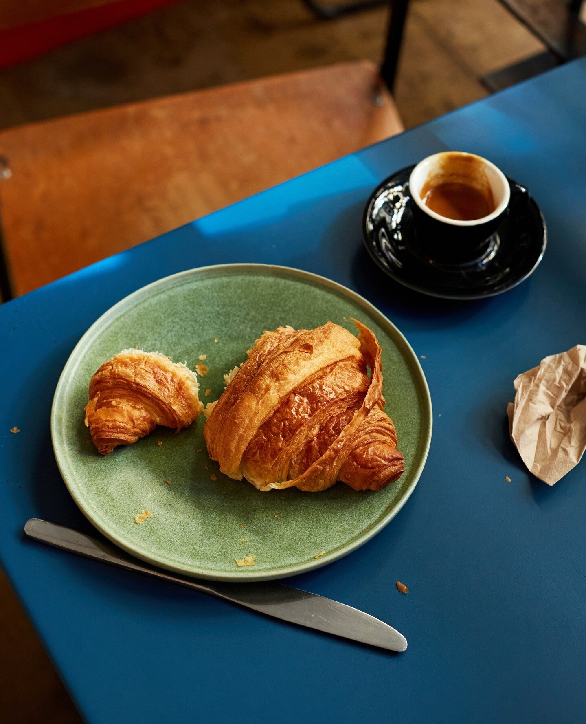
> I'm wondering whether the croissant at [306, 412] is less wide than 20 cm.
yes
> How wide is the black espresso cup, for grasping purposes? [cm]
About 6.2 cm.
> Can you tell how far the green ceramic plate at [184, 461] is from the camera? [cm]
57.9 cm or so.
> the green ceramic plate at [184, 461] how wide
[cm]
Best guess: 21.3 cm.
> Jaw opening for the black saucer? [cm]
Looks like 11.8 cm.
